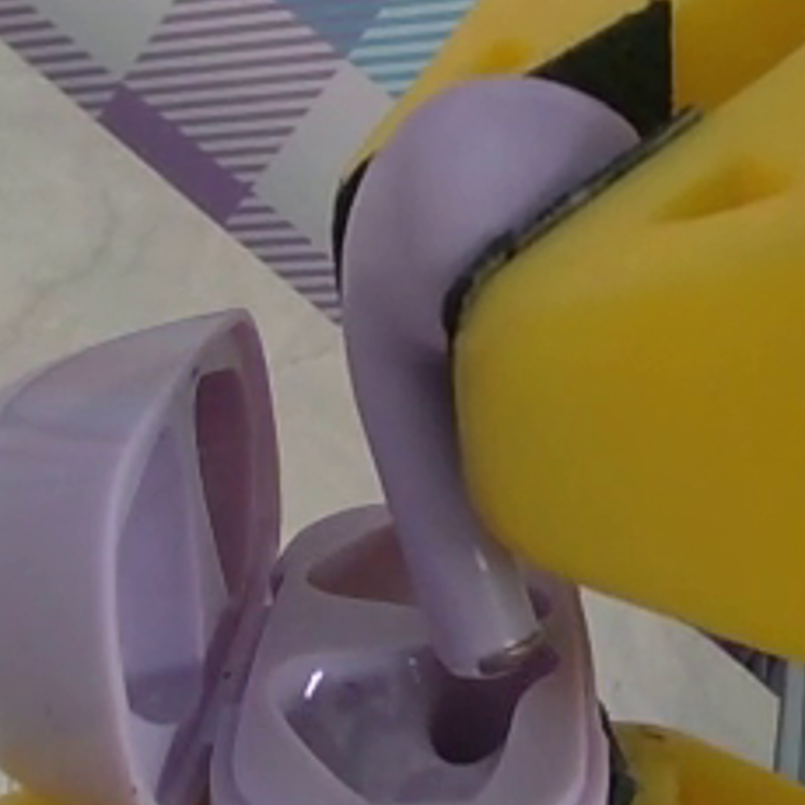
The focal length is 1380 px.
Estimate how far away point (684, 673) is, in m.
0.601
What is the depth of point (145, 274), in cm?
57.5
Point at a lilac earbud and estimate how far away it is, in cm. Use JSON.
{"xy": [488, 152], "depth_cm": 7.0}
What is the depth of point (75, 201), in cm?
58.4
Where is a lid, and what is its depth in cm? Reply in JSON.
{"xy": [92, 519], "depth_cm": 6.3}
